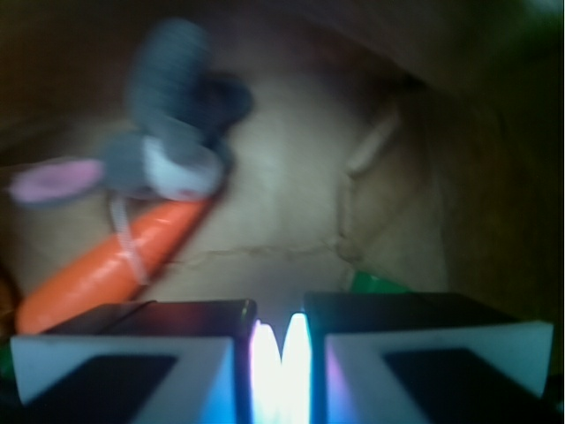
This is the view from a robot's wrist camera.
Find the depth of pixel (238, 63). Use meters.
0.134 m
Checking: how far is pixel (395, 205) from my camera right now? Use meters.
0.149 m
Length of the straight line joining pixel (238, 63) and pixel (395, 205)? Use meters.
0.104 m
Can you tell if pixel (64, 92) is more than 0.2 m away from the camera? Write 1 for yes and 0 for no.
0
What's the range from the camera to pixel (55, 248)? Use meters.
0.138 m
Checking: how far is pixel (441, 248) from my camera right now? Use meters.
0.152 m
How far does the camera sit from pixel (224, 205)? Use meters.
0.142 m
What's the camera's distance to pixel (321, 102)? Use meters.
0.143 m
